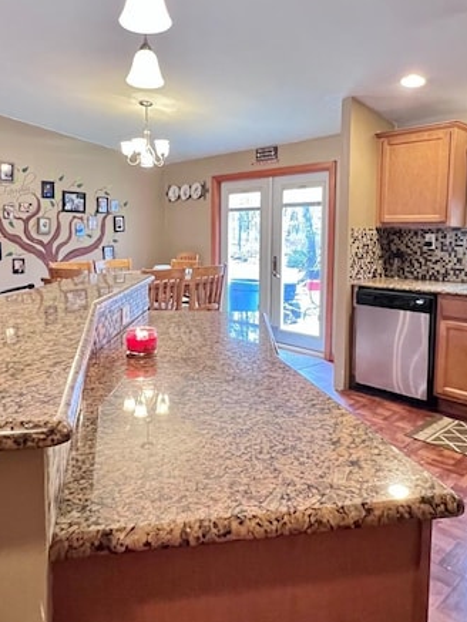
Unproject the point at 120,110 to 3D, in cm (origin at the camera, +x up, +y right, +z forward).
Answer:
(187, -106, 440)

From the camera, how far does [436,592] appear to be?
74.7 inches

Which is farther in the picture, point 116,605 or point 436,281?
point 436,281

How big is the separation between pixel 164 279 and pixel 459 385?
6.87 feet

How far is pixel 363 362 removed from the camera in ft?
13.0

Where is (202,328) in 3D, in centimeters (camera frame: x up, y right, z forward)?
(-6, -13, 202)

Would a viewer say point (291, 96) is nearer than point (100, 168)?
Yes

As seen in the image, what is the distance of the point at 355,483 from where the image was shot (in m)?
0.77

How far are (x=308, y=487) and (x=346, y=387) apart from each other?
11.4 feet

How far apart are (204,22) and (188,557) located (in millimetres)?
2808

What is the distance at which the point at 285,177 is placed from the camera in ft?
17.0

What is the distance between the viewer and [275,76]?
3381mm

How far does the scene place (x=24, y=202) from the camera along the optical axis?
16.9ft

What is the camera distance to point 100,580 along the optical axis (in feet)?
2.20

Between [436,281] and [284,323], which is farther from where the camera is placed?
[284,323]

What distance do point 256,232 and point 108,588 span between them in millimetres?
5114

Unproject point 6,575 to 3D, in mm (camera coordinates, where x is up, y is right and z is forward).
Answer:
(-300, -262, 579)

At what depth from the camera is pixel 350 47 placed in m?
2.86

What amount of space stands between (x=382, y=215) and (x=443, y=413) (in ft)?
5.04

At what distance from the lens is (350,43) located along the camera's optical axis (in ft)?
9.24

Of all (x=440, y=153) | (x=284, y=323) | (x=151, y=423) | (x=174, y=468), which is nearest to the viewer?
(x=174, y=468)

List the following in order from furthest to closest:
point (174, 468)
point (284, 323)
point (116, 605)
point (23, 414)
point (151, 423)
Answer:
point (284, 323), point (151, 423), point (174, 468), point (116, 605), point (23, 414)

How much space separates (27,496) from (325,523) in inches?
15.0
